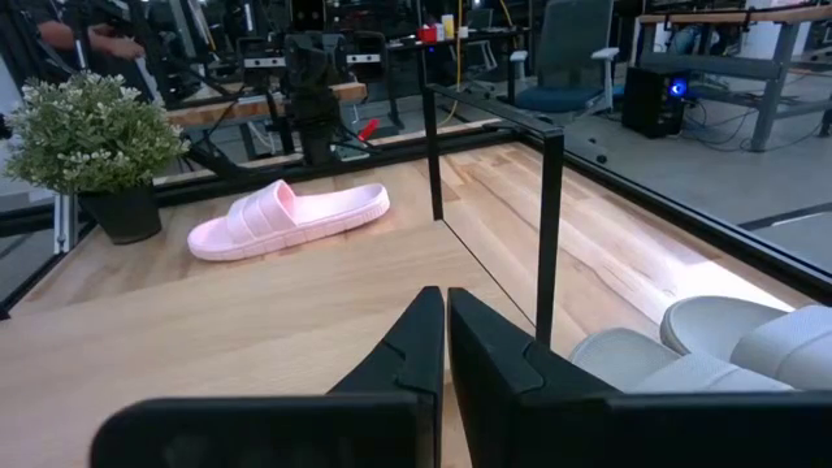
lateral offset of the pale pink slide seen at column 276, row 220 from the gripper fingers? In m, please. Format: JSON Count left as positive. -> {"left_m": 0.173}
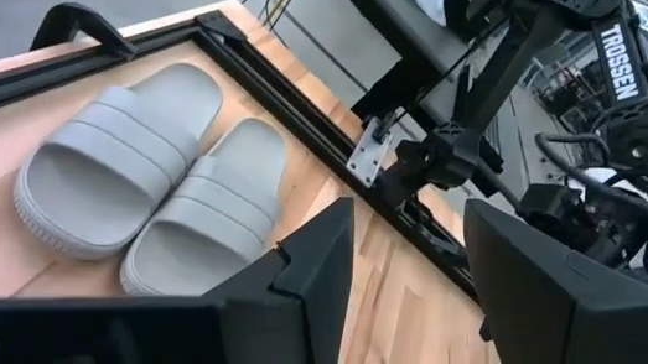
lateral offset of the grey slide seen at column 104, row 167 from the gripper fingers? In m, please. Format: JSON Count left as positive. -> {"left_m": 0.223}
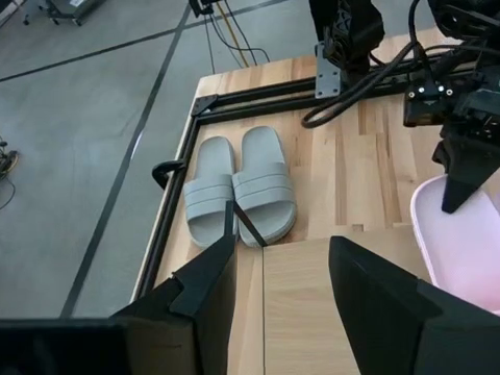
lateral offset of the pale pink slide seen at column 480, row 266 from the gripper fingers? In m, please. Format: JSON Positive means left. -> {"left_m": -0.206}
